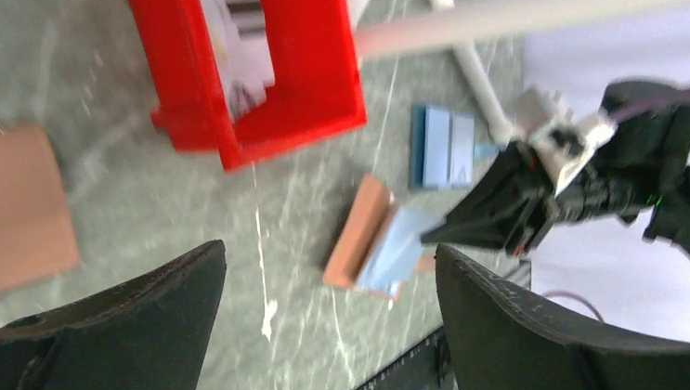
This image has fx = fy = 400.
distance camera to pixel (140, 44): 25 cm.
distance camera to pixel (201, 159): 28 cm.
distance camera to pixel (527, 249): 37 cm.
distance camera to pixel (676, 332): 67 cm.
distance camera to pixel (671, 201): 33 cm.
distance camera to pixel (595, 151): 35 cm.
